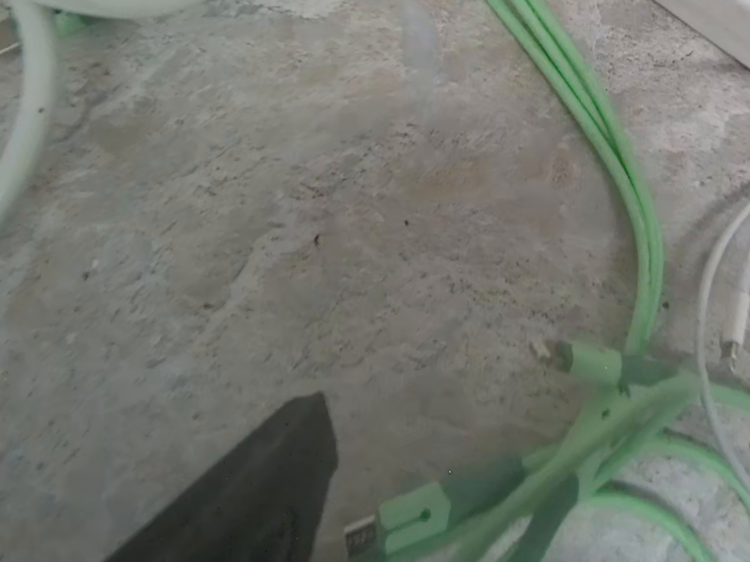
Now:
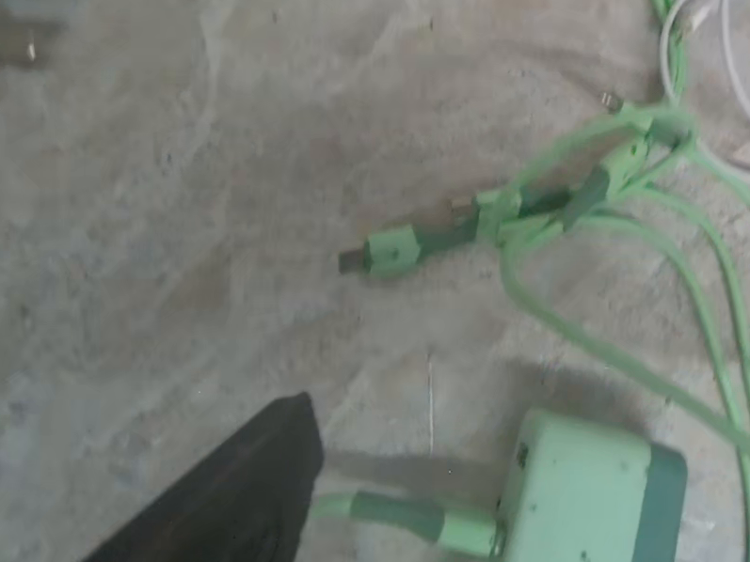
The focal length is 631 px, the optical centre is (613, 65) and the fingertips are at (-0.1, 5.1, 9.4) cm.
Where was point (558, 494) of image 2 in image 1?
out of view
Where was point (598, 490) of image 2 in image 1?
out of view
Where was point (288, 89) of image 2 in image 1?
[105, 383]
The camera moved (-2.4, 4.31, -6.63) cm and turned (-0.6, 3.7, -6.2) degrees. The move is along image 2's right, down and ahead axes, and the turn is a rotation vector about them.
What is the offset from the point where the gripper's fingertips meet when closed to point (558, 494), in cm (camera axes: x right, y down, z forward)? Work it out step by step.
Match in image 1: out of view, so can't triangulate
Estimated depth ≈ 16.5 cm
Right of the camera ≈ -1.4 cm
Down from the camera ≈ 10.5 cm
From the fingertips = (right, down, depth) - fingertips = (-1.4, 10.5, 16.5) - (-0.1, 5.1, 9.4) = (-1.3, 5.4, 7.1) cm
Between the fingers? no
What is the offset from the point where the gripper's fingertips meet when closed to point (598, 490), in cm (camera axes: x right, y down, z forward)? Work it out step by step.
Match in image 1: out of view, so can't triangulate
Estimated depth ≈ 16.8 cm
Right of the camera ≈ -0.3 cm
Down from the camera ≈ 10.6 cm
From the fingertips = (right, down, depth) - fingertips = (-0.3, 10.6, 16.8) - (-0.1, 5.1, 9.4) = (-0.2, 5.5, 7.4) cm
Between the fingers? no
